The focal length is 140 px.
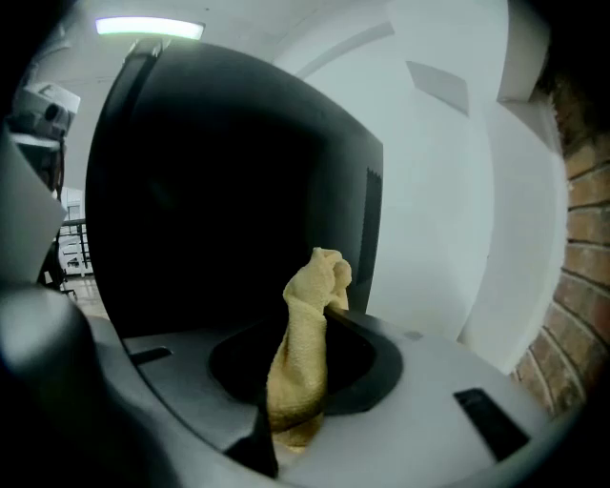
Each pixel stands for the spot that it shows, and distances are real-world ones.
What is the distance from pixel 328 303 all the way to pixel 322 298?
0.012 meters

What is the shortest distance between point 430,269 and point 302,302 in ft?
1.648

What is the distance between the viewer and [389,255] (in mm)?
488

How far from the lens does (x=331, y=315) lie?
0.277 ft

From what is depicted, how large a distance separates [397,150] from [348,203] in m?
0.463

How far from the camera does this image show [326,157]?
150mm

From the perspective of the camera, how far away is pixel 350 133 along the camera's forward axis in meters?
0.171

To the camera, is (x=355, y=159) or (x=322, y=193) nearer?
(x=322, y=193)

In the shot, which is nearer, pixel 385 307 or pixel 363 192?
pixel 363 192

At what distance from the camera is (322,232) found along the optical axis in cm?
16.2

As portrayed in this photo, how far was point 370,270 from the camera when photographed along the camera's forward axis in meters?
0.262

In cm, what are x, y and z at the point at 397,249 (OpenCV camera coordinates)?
(32.4, 3.7, 46.4)

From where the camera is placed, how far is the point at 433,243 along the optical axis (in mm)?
375

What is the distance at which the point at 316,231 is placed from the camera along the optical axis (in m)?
0.155

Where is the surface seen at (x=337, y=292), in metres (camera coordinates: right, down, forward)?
(0.024, 0.042, 0.109)

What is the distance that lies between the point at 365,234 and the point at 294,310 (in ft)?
0.607

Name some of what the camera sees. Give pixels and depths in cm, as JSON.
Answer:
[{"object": "cloth", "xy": [305, 353], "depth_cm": 7.4}]

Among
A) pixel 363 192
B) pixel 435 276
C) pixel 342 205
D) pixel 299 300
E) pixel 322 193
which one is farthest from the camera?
pixel 435 276
